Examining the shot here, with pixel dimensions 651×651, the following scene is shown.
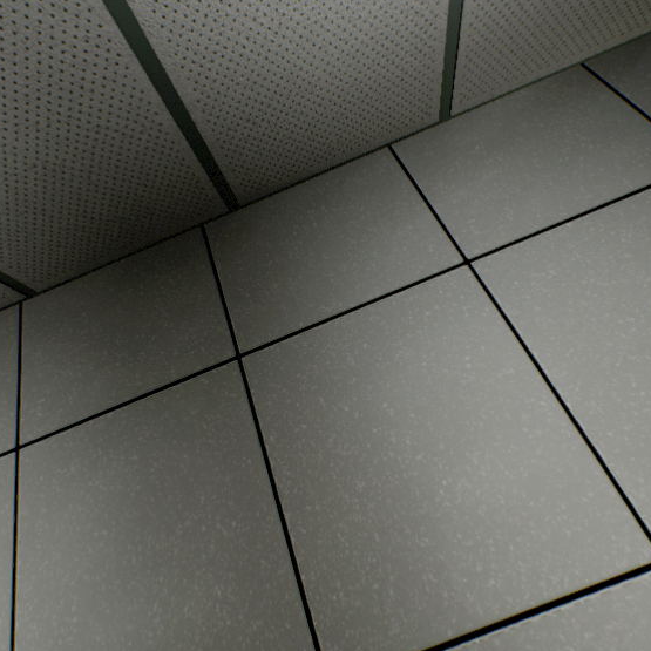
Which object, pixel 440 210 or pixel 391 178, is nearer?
pixel 440 210

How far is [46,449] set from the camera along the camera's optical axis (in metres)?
1.40

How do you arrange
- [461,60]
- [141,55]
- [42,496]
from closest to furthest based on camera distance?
1. [141,55]
2. [42,496]
3. [461,60]

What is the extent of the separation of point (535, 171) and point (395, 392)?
1053 mm

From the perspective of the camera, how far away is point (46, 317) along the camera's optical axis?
1.67 meters

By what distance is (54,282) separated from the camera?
1.69 metres

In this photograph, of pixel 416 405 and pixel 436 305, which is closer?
pixel 416 405

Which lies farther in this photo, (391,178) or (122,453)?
(391,178)

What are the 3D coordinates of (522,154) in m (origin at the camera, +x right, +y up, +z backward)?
(0.80, 0.70, -1.55)

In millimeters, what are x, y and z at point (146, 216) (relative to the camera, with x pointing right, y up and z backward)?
(-745, 451, -1571)

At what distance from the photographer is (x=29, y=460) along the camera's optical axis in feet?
4.56

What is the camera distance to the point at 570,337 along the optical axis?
1.21m

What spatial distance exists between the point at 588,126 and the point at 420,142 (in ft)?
2.16

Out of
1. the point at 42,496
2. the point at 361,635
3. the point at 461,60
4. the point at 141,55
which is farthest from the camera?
the point at 461,60

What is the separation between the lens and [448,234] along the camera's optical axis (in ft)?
4.78

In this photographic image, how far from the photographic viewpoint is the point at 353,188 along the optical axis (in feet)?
5.40

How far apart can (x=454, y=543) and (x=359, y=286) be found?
89 centimetres

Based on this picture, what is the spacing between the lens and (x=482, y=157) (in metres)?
1.58

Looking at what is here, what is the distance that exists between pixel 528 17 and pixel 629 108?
0.56 metres

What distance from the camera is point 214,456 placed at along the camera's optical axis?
1.26 meters

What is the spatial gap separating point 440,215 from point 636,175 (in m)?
0.71

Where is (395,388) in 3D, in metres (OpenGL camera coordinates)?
(0.23, -0.21, -1.24)

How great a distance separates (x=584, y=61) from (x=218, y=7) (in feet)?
5.22
